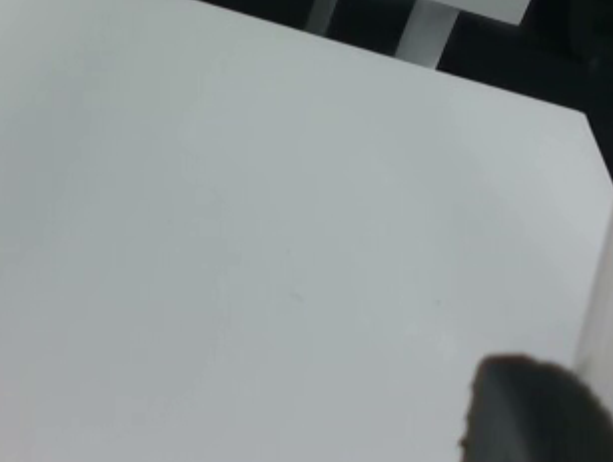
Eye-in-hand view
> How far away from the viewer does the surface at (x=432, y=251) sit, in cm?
The depth is 55.9 cm.
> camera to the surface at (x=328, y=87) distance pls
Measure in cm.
65.5 cm from the camera.
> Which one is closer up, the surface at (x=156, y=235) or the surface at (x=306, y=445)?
That would be the surface at (x=306, y=445).
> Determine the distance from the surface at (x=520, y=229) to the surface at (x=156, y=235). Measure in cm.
Around 19.6 cm, point to point.
